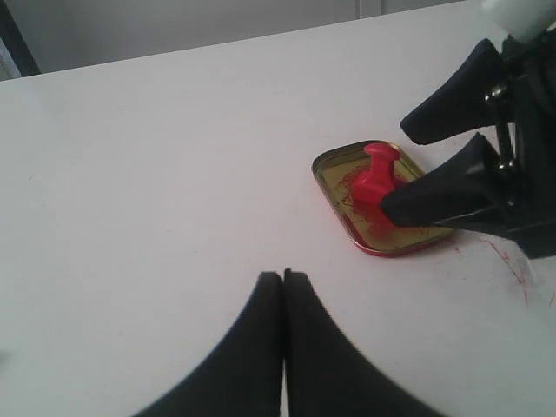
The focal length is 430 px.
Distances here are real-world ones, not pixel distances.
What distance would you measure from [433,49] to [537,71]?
0.45 metres

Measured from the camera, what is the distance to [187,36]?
3.784ft

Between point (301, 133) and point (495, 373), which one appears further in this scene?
point (301, 133)

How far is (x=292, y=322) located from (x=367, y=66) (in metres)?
0.58

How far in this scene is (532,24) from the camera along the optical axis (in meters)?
0.23

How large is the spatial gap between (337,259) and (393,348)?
0.09 m

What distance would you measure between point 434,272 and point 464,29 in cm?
50.3

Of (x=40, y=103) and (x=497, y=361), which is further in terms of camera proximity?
(x=40, y=103)

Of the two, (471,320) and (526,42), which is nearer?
(526,42)

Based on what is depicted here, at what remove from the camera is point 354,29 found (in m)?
0.73

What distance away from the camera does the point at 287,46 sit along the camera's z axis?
2.332ft

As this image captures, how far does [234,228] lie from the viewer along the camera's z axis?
1.269 feet

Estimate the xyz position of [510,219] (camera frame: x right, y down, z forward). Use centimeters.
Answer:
(11.5, 1.5, 21.2)

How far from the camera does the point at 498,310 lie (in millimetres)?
290

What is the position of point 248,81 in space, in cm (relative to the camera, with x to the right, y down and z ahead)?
(-4.0, -15.8, 62.6)

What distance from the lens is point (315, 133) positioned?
19.68 inches

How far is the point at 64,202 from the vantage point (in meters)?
0.45

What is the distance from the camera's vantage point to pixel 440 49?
63.6 cm

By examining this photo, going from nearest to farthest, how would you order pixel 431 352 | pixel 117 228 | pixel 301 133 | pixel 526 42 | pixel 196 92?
pixel 526 42
pixel 431 352
pixel 117 228
pixel 301 133
pixel 196 92

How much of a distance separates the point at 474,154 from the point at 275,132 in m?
0.31

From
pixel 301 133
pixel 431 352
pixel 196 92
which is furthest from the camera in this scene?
pixel 196 92

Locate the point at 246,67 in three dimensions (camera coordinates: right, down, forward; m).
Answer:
(-0.047, -0.189, 0.665)

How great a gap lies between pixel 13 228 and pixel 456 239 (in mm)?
413
